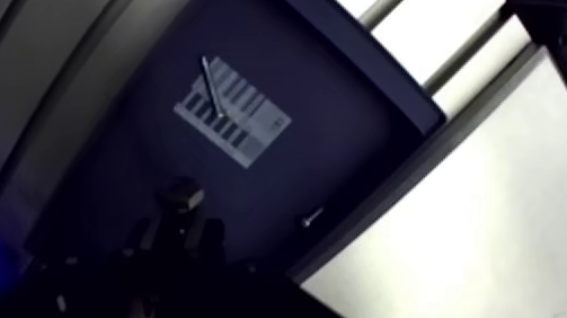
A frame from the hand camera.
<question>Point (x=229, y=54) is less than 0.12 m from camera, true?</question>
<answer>no</answer>
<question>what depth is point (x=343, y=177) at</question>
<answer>Roughly 0.233 m from the viewpoint.</answer>
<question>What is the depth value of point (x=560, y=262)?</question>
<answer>The depth is 0.264 m.</answer>
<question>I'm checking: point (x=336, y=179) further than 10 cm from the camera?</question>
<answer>yes</answer>
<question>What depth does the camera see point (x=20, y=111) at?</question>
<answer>I'd estimate 0.213 m.</answer>
